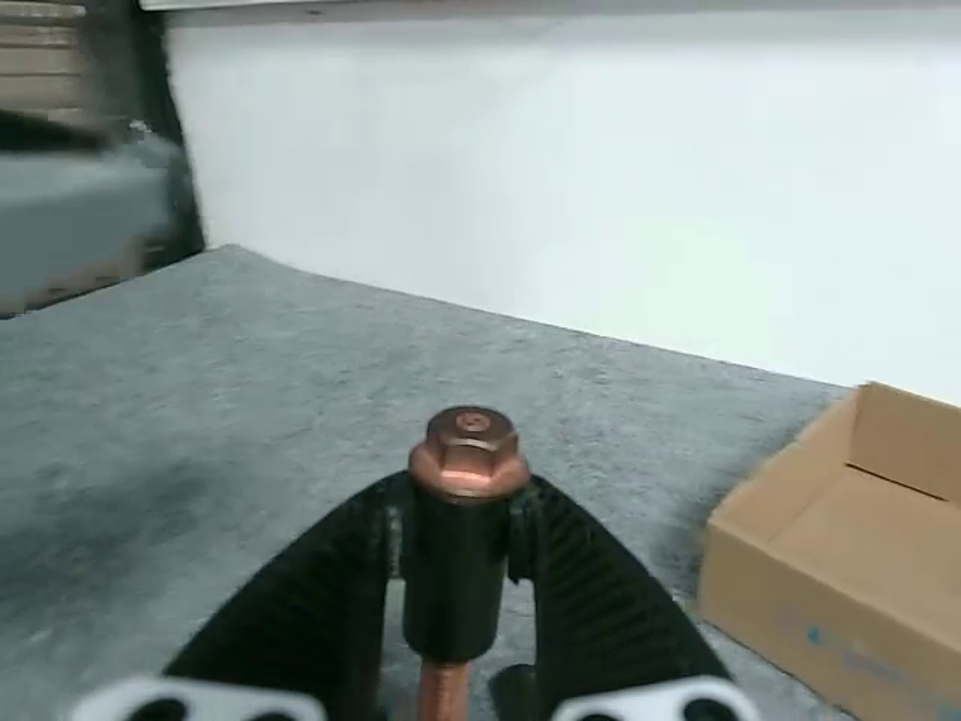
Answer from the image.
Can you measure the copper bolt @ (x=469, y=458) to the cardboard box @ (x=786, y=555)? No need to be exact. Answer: 174 millimetres
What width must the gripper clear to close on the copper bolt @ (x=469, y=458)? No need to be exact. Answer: 20 millimetres
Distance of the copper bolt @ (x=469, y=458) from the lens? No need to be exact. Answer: 115 millimetres
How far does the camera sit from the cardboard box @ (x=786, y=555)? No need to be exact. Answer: 242 millimetres
